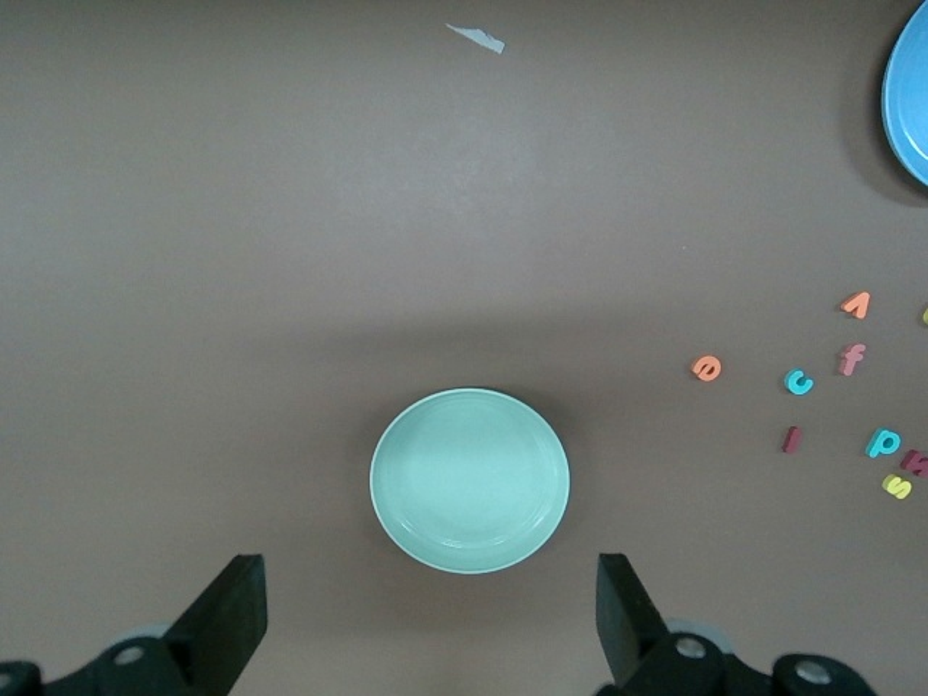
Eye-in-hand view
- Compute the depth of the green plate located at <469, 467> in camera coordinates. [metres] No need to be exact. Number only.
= 0.57
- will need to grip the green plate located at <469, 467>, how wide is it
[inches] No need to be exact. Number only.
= 8
